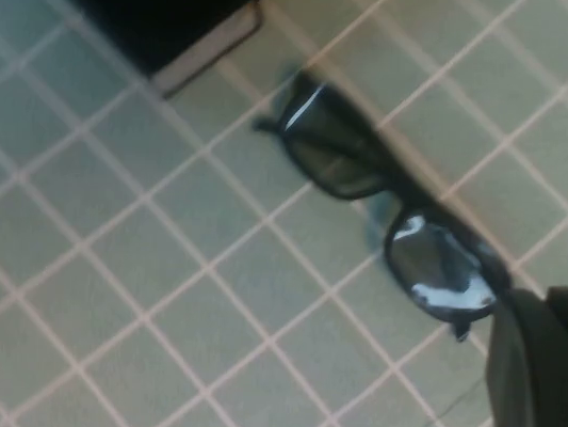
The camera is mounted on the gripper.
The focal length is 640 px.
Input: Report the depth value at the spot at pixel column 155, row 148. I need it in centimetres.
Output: 36.0 cm from the camera.
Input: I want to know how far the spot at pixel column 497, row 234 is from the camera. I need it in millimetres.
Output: It's 348 mm away.
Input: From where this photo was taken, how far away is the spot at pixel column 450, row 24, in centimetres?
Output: The camera is 37.5 cm from the spot at pixel column 450, row 24.
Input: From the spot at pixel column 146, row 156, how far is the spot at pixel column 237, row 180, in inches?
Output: About 2.0 in.
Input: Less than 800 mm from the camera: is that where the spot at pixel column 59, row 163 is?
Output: Yes
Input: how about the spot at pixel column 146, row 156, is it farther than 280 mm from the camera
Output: Yes
